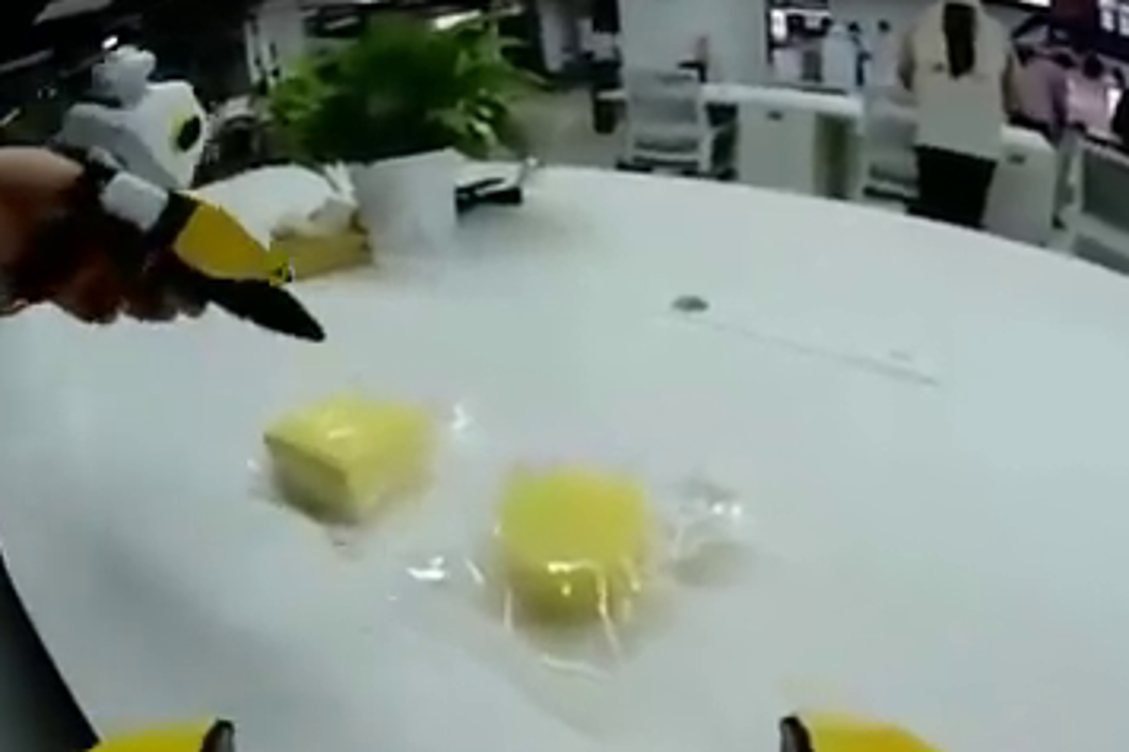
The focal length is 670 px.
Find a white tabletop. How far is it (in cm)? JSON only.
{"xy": [1070, 540], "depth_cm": 29.9}
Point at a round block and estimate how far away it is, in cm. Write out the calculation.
Position in the image: (569, 540)
Endpoints: (496, 547), (654, 547)
Span in pixels = 654 - 496 = 158 px
Real span ~ 7.5 cm
Distance = focal length * real span / span in pixels = 670 * 7.5 / 158 = 31.8 cm
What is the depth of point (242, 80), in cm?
493.5
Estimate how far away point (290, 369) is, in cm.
59.4
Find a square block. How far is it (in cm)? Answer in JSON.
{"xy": [347, 452], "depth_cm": 38.9}
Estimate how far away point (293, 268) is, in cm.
79.1
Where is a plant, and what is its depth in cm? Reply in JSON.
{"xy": [404, 112], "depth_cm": 76.5}
